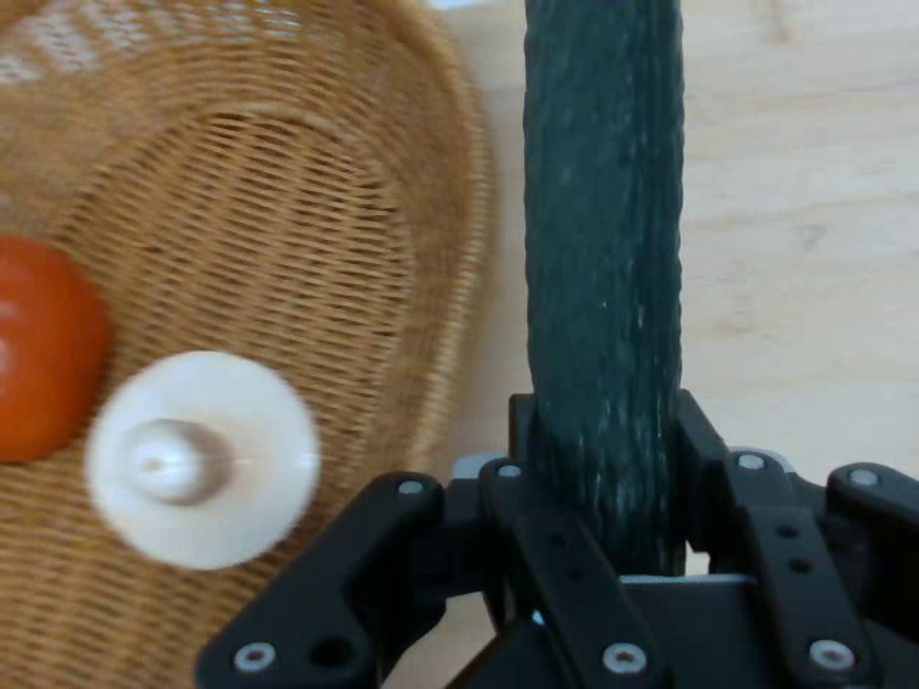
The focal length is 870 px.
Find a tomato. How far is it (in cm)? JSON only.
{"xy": [42, 353], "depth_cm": 31.7}
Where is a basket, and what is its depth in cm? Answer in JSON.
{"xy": [289, 200], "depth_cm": 36.5}
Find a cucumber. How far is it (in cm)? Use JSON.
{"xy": [603, 273], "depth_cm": 15.7}
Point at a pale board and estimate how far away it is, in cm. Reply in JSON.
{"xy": [806, 216], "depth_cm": 34.5}
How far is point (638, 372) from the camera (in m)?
0.160
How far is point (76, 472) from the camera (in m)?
0.353
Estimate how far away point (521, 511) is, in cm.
13.2
